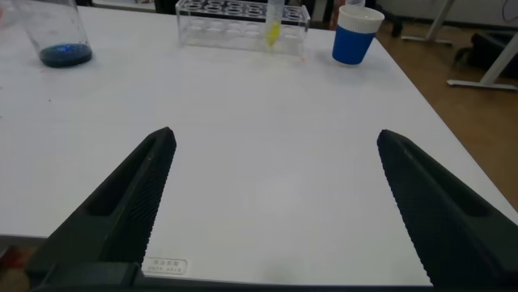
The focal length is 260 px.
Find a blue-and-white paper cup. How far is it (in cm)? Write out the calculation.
Location: (360, 19)
Edge pixels: (336, 32), (372, 38)
Size in pixels = sqrt((372 - 336)^2 + (38 - 32)^2) = 36 px
Physical size ≈ 6.2 cm
Depth = focal length * physical size / size in pixels = 260 * 6.2 / 36 = 44.8 cm
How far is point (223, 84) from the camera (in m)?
0.413
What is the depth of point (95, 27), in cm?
53.1
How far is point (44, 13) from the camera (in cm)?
35.6
